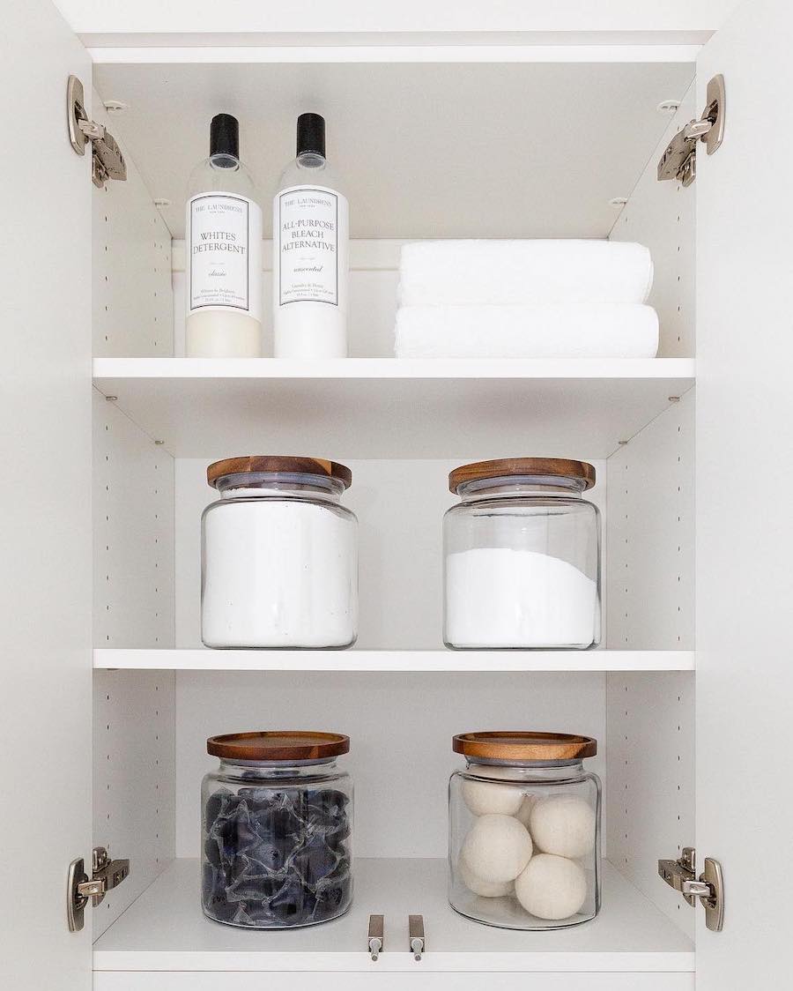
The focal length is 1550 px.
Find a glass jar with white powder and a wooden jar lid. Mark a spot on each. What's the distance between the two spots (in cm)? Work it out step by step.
Glass jar with white powder: at (278, 555), depth ≈ 164.1 cm
Wooden jar lid: at (522, 469), depth ≈ 166.7 cm
Difference across the image ≈ 27.7 cm
Depth difference = 166.7 - 164.1 = 2.6 cm
Distance = √(difference across the image² + depth difference²) = √(27.7² + 2.6²) = 27.8 cm
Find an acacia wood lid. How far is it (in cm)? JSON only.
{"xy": [278, 745], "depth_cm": 174.5}
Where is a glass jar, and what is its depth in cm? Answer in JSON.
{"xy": [277, 830], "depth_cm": 166.7}
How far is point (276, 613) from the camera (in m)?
1.632
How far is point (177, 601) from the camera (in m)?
2.083
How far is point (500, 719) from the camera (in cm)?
206.0
